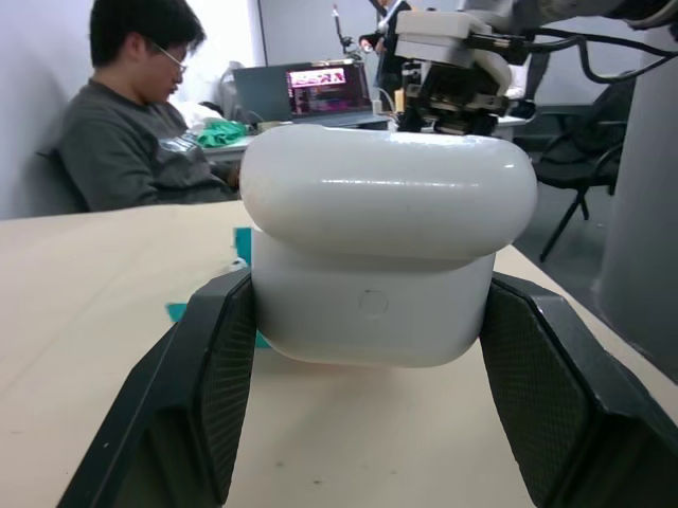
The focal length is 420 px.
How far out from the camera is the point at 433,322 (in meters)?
0.085

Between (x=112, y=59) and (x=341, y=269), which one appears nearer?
(x=341, y=269)

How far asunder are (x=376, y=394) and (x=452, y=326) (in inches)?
7.51

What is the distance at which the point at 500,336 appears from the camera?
86 millimetres

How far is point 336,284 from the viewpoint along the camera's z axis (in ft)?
0.275

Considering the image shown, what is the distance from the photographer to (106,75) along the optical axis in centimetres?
91.7

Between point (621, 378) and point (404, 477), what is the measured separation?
6.60 inches

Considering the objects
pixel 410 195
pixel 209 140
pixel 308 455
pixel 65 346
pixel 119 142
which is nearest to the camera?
pixel 410 195

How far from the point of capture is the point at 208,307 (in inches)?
3.06

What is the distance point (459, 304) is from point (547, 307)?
0.053 feet

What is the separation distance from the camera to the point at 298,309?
0.284 feet

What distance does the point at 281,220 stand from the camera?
0.246 ft

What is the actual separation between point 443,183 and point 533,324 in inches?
1.16

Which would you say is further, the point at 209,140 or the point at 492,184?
the point at 209,140

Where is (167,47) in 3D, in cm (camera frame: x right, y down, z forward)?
(-37.4, -46.6, 92.1)

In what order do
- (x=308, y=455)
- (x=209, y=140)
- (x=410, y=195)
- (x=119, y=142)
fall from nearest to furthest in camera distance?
(x=410, y=195)
(x=308, y=455)
(x=119, y=142)
(x=209, y=140)

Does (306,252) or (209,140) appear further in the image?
(209,140)

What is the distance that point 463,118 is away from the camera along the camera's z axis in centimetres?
35.2

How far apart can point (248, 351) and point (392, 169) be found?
4.8cm

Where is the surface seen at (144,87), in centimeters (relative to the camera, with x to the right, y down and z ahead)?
(-43.3, -38.3, 93.8)

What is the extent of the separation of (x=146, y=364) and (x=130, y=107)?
1009mm

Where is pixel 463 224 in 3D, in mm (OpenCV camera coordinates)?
(22, -5, 72)

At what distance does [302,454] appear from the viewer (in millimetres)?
220
